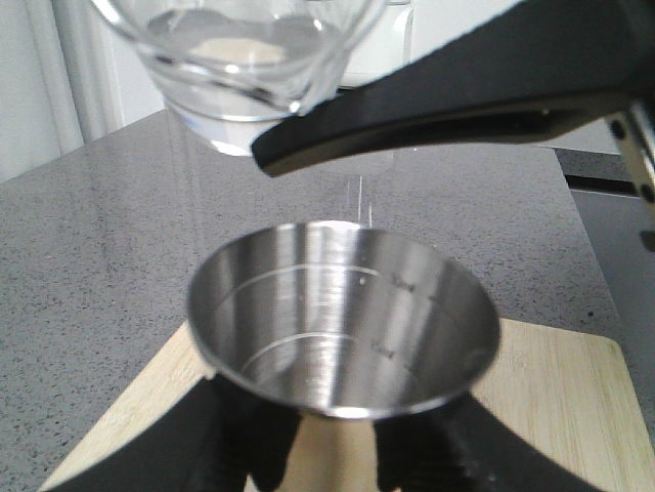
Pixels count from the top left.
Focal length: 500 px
Q1. How far into the scene is point <172, 442>, counting from the camera? A rough figure will do. Tell me briefly.
A1. Roughly 3in.

Q2. Determine the distance from point <513, 248> to point <172, 442>. A rough figure will do. Tell me briefly.
A2. About 18in apart.

Q3. Estimate depth: point <238, 415>. A rough figure will do. Tell me briefly.
A3. Somewhere near 4in.

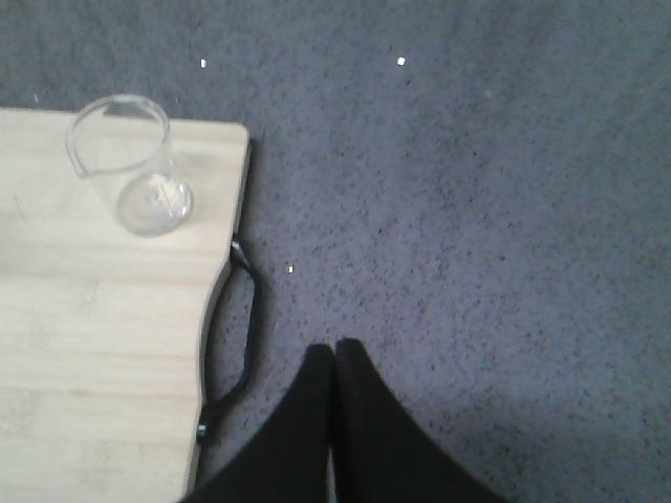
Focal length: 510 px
Q4. How far into the scene is point <81, 397>, counting from the camera? A rough figure will do. Tell me briefly.
A4. Roughly 10in.

Q5. Determine the distance from point <544, 31> to point <449, 242>. A rough figure will do. Tell me briefly.
A5. About 9in apart.

Q6. Estimate depth: point <449, 242>. A rough figure will do. Tell me briefly.
A6. Somewhere near 13in.

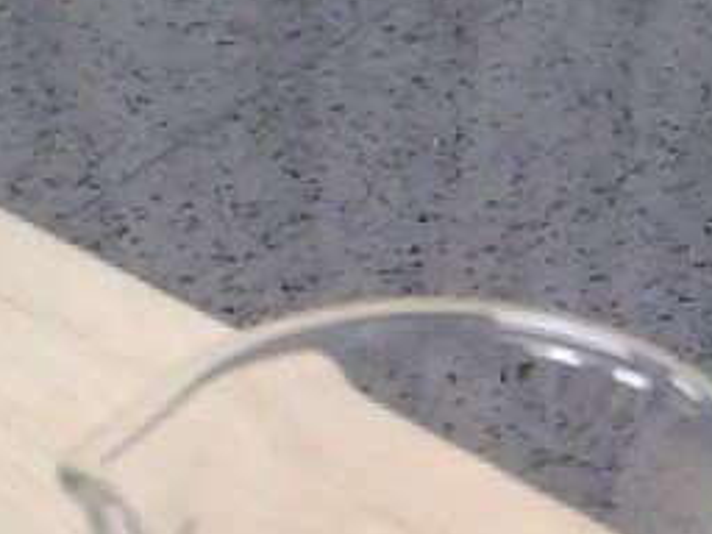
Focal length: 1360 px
Q7. How far into the scene is point <326, 1>, counting from the camera? A rough figure will do. Tell me briefly.
A7. Roughly 13in.

Q8. Determine the distance from point <157, 471> to point <463, 212>. A rough figure will do. Tell me briefly.
A8. About 6in apart.

Q9. Estimate depth: point <248, 490>. A rough figure will do. Tell me briefly.
A9. Somewhere near 5in.

